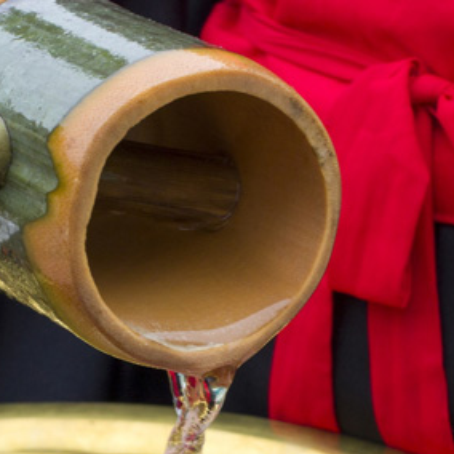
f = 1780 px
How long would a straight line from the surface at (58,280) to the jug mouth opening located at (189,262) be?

Best guess: 0.089 m.

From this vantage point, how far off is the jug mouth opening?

0.586 m or so.

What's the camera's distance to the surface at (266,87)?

Close to 0.521 m.

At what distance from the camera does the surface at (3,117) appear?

Roughly 0.512 m.

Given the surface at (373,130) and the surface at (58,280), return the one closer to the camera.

The closer one is the surface at (58,280).

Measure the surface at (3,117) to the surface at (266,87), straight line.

It's about 0.077 m.

